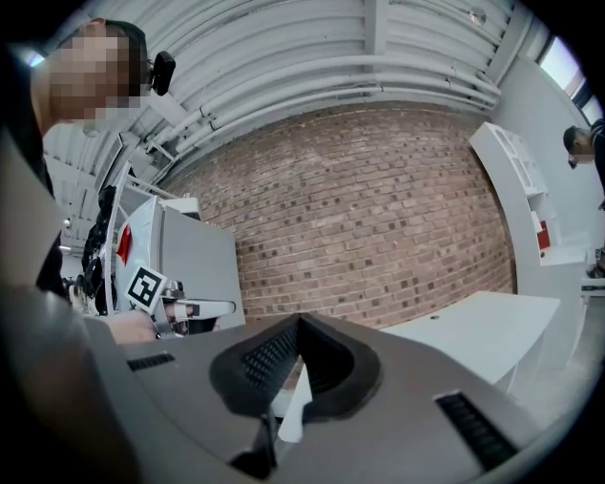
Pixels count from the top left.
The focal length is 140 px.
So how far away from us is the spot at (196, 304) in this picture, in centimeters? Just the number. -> 19.9
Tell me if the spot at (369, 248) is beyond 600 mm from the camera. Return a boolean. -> true
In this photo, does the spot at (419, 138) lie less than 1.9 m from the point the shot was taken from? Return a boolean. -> true
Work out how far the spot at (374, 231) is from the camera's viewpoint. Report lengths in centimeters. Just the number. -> 79.9
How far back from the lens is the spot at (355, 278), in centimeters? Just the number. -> 78.1
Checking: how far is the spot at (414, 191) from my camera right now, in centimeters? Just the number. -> 77.8
